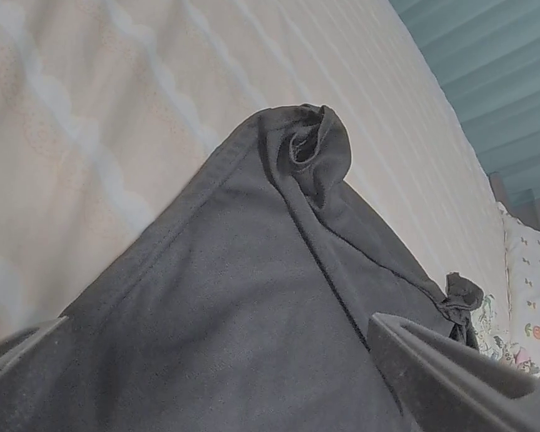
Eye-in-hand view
distance from pixel (140, 76) to pixel (236, 1)? (Unit: inches) Tell me briefly.
Around 6.6 inches, point to point.
Quick one: depth of pixel (236, 1)? (Unit: inches) Tell me briefly.
10.9 inches or so.
Pixel (322, 199) — depth? (Unit: inches) Tell me briefly.
Roughly 10.4 inches.
Between pixel (322, 199) and pixel (200, 99), how far is it? (Unit: inches) Tell me briefly.
About 4.9 inches.
Going by depth from the camera, is pixel (236, 244) the nearer one relative to pixel (250, 130)? (Y/N)
Y
What is the depth value of pixel (140, 76)? (Unit: inches) Tell me briefly.
Maybe 7.0 inches.
What depth does the camera see pixel (200, 99) at? (Unit: inches) Answer in a sentence.
The depth is 8.4 inches.
